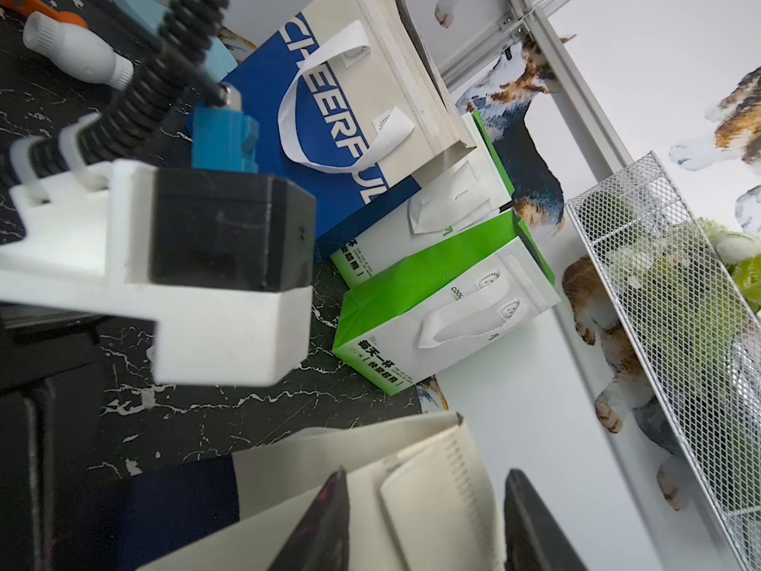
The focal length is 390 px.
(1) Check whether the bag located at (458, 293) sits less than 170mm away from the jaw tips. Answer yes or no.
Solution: No
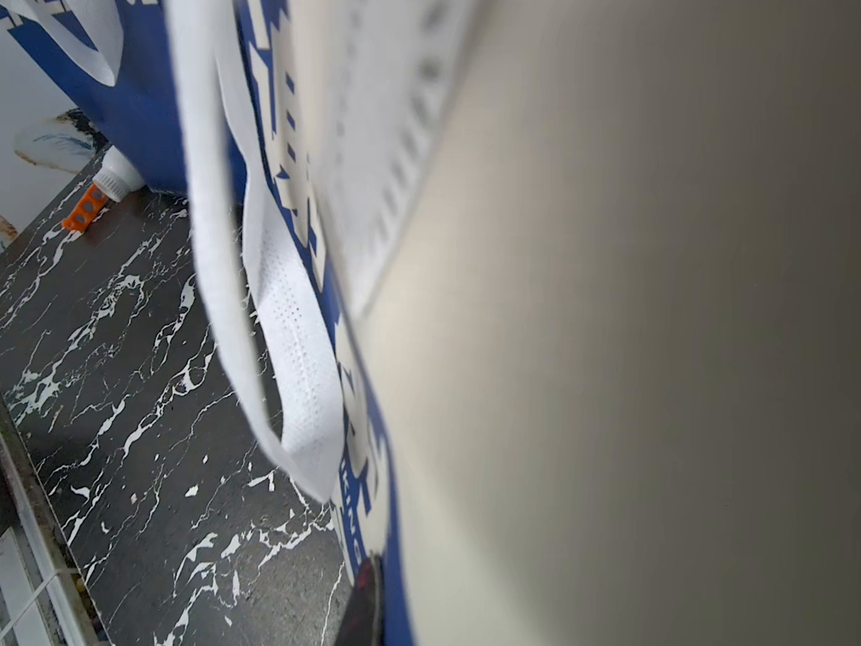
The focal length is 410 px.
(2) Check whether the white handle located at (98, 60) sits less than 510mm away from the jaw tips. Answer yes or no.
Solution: Yes
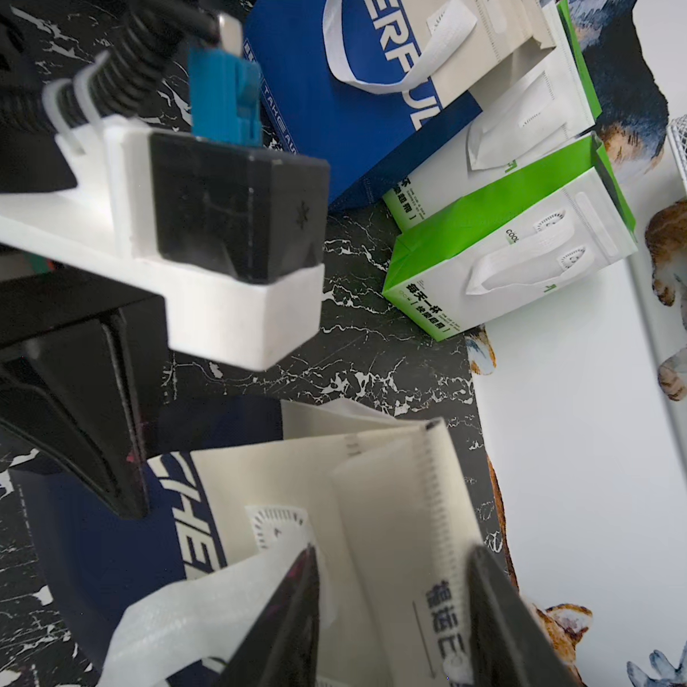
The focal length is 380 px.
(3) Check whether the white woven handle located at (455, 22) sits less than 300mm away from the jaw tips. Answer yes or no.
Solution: No
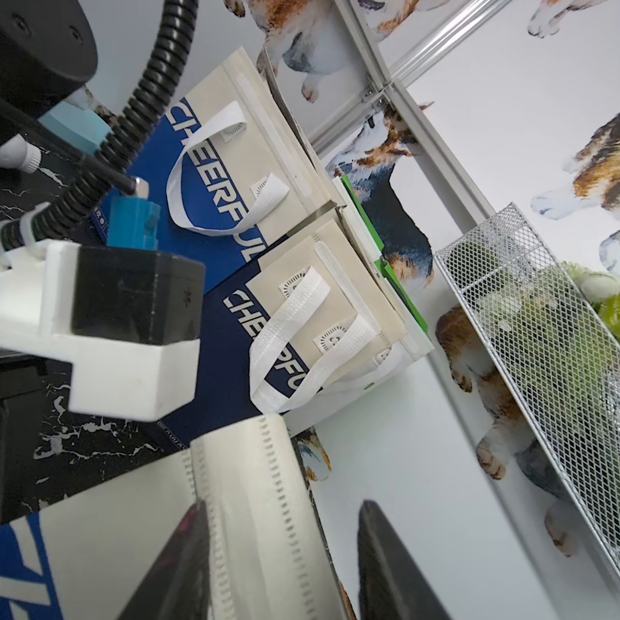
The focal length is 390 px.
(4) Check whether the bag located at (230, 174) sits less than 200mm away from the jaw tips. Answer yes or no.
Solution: No
